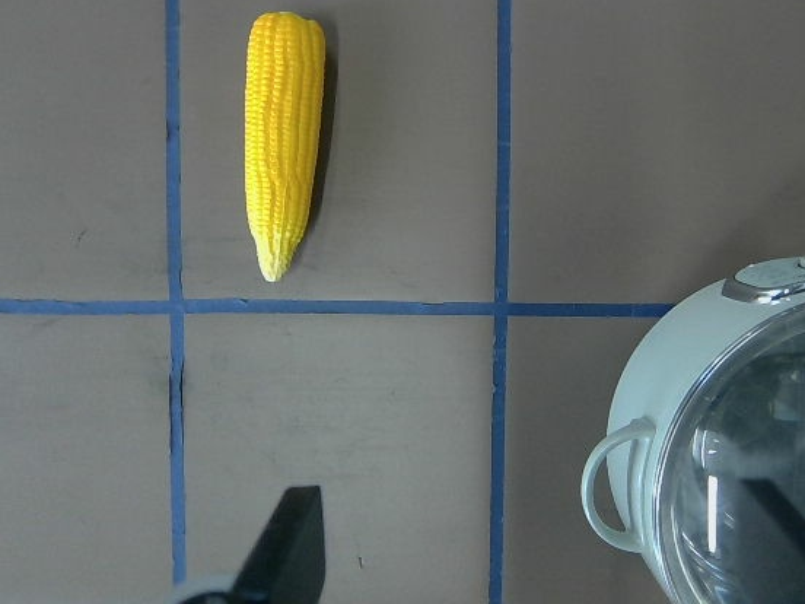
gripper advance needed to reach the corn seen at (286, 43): 30.5 centimeters.
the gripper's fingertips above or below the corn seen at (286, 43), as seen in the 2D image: Below.
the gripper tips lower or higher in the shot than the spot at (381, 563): Higher.
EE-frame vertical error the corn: Up by 16.8 centimeters.
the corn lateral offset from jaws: Left by 13.5 centimeters.
